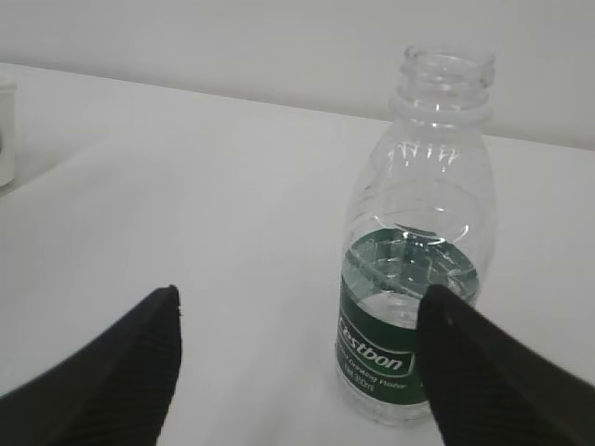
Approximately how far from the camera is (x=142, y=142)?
47.9 cm

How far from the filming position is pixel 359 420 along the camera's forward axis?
227 mm

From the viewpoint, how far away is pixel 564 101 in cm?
45.2

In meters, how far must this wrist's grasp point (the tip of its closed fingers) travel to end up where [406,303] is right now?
0.07

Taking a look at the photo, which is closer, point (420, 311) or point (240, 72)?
point (420, 311)

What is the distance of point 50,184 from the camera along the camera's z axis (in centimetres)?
41.5

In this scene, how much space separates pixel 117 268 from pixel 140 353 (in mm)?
249

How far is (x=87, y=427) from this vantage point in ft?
0.23

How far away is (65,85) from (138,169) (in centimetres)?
27.6

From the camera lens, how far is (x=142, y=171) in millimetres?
431

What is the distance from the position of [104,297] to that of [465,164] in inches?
12.83

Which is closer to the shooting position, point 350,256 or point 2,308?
point 350,256

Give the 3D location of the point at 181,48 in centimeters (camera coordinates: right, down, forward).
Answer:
(-14.7, -19.6, 57.2)

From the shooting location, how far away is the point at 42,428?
63 mm

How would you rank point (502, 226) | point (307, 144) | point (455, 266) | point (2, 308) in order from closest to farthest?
1. point (455, 266)
2. point (2, 308)
3. point (502, 226)
4. point (307, 144)

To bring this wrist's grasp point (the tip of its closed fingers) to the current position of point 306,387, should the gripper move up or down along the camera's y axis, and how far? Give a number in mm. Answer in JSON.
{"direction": "down", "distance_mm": 71}

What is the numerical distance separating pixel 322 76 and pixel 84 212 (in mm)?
295

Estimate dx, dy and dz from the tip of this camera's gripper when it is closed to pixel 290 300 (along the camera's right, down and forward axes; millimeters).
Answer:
(-5, 35, 173)

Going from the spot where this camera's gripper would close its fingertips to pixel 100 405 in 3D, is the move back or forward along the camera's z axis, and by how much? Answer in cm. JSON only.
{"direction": "back", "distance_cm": 4.5}

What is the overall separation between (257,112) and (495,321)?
14.13 inches

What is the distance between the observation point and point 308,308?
0.29m

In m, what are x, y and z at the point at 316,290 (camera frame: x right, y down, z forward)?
(0.011, 0.056, 0.301)

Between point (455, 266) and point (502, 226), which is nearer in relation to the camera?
point (455, 266)

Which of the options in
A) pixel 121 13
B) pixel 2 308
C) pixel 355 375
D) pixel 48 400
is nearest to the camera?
pixel 48 400

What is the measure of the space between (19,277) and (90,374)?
28.6cm

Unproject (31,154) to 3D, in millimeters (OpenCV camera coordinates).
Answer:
(-269, -52, 461)

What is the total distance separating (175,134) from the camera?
495 millimetres
